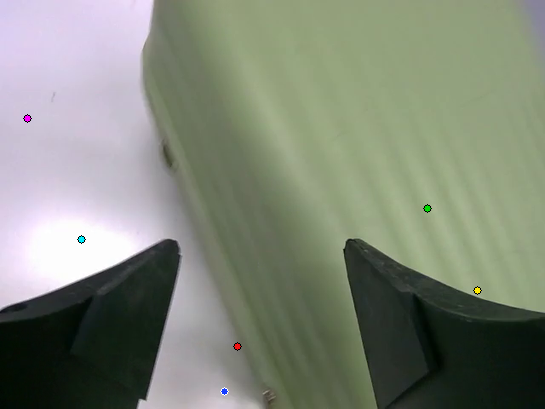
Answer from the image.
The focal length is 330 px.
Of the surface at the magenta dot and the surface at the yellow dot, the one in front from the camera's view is the surface at the yellow dot.
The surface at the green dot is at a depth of 220 mm.
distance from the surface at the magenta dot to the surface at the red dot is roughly 344 mm
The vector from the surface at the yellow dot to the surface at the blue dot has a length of 288 mm.
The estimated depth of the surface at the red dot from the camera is 391 mm.
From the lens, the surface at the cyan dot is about 350 mm away.
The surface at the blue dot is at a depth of 372 mm.
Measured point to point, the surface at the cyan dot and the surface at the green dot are 335 mm apart.
